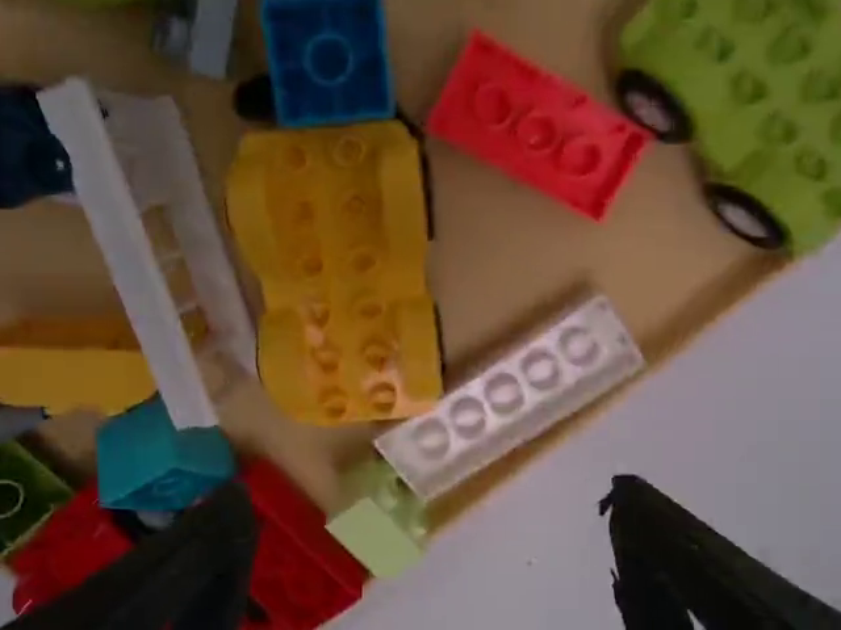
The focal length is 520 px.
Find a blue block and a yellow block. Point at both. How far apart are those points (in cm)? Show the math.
Blue block: at (329, 58), depth ≈ 13.8 cm
Yellow block: at (325, 202), depth ≈ 15.0 cm
Gap across the image ≈ 3.7 cm
Depth gap = 15.0 - 13.8 = 1.2 cm
Distance = √(gap across the image² + depth gap²) = √(3.7² + 1.2²) = 3.9 cm
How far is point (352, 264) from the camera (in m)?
0.16
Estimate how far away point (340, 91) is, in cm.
14.0
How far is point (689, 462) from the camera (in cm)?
20.9
